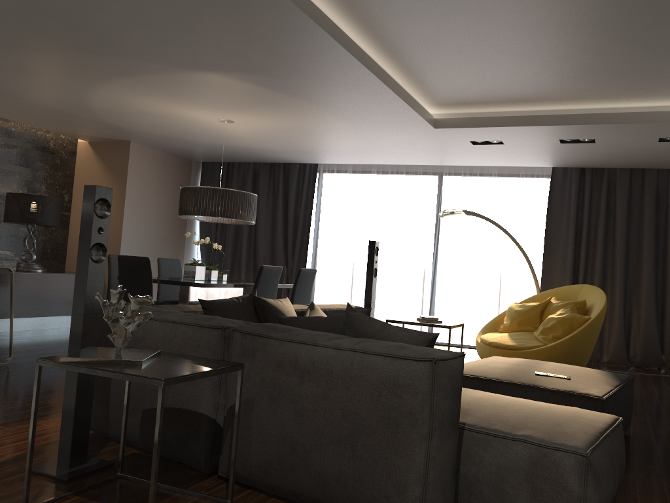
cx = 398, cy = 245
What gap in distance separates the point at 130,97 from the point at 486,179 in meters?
4.68

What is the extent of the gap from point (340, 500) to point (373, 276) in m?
3.33

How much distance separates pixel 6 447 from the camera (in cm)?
278

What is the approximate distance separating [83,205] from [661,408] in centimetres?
455

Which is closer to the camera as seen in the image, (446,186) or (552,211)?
(552,211)

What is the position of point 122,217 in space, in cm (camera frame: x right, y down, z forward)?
(-367, -37, 767)

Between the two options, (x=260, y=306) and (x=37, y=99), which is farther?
(x=37, y=99)

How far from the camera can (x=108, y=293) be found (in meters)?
5.99

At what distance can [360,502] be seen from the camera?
7.00 feet

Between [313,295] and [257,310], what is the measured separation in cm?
509

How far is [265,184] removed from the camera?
8889 mm

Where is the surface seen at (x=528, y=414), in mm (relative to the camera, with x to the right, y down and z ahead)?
(550, 713, 2437)

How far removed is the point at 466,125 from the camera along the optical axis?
5857 millimetres

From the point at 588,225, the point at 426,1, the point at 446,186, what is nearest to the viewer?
the point at 426,1

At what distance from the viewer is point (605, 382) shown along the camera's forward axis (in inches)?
139

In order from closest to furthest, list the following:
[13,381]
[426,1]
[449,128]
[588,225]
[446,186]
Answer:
1. [426,1]
2. [13,381]
3. [449,128]
4. [588,225]
5. [446,186]

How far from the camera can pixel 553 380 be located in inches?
133

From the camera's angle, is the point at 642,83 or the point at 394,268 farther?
the point at 394,268

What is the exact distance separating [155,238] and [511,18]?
635 centimetres

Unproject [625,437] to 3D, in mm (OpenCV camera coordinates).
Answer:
(1495, 1266, 3797)

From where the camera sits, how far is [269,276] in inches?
217

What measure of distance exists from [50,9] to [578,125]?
435 cm

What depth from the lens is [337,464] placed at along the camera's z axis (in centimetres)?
217
